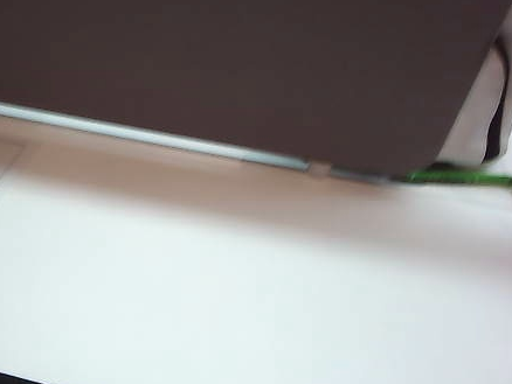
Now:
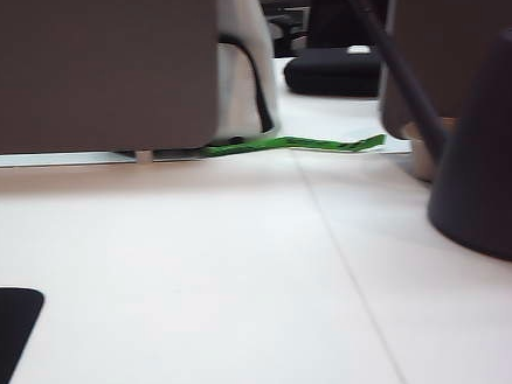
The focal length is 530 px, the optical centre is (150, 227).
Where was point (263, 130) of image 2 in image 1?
[484, 159]
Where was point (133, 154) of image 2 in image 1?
[306, 161]
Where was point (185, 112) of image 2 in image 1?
[399, 135]
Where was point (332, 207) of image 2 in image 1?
out of view
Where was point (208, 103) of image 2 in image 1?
[436, 131]
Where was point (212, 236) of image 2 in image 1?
[424, 367]
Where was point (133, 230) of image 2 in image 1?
[317, 325]
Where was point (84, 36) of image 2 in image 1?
[296, 15]
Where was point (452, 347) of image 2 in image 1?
out of view
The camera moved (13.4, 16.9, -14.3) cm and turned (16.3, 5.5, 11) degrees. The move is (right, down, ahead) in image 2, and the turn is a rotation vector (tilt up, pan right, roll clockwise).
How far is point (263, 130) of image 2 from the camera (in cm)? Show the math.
In image 1: (484, 159)
Lens distortion: small
With the camera's turn undone = (484, 159) rotated by (-16.3, -5.5, -11) degrees = (410, 255)
Shift in x = 410 - 263 = 147 px
Pixels from centre = 410 - 150 = 260 px
Depth = (focal length * move right - pixels from centre * move ahead) / shift = (530 * 13.4 - 260 * (-14.3)) / 147 = (7102 - (-3718)) / 147 = 10820 / 147 = 73.6 cm
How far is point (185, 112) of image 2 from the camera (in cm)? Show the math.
In image 1: (399, 135)
Lens distortion: small
With the camera's turn undone = (399, 135) rotated by (-16.3, -5.5, -11) degrees = (329, 248)
Shift in x = 329 - 185 = 144 px
Pixels from centre = 329 - 150 = 179 px
Depth = (focal length * move right - pixels from centre * move ahead) / shift = (530 * 13.4 - 179 * (-14.3)) / 144 = (7102 - (-2559.7)) / 144 = 9661.7 / 144 = 67.1 cm
